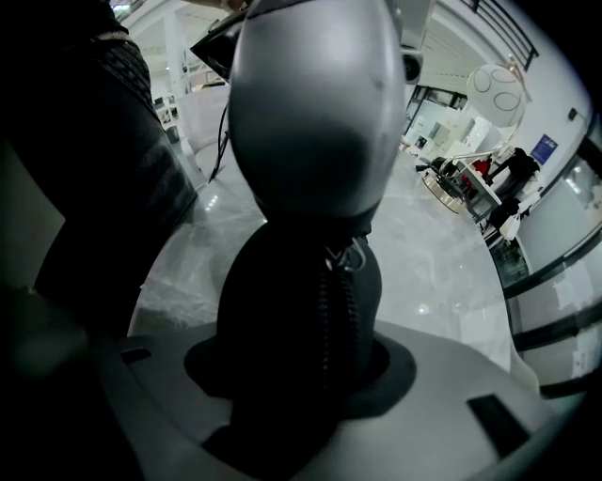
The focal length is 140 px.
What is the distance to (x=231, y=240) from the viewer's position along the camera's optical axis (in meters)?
0.137

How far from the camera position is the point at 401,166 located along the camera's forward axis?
1.001 ft

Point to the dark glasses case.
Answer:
[283, 318]

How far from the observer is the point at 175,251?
0.119 metres

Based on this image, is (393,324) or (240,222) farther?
(240,222)

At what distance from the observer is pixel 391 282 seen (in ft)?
0.443

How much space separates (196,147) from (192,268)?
127.8cm

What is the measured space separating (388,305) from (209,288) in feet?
0.551

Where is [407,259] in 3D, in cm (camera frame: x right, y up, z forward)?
(13.4, -1.8, 15.2)

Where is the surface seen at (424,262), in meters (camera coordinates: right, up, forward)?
(0.167, -0.023, 0.154)

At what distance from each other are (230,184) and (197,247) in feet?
0.353

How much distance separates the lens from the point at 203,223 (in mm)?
142

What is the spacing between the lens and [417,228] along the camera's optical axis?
0.606 ft

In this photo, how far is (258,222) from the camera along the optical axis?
0.155m

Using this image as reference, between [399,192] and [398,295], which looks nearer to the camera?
[398,295]

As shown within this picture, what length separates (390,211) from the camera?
7.65 inches

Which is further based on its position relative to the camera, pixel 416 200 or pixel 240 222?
pixel 416 200

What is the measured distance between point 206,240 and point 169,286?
0.058 m
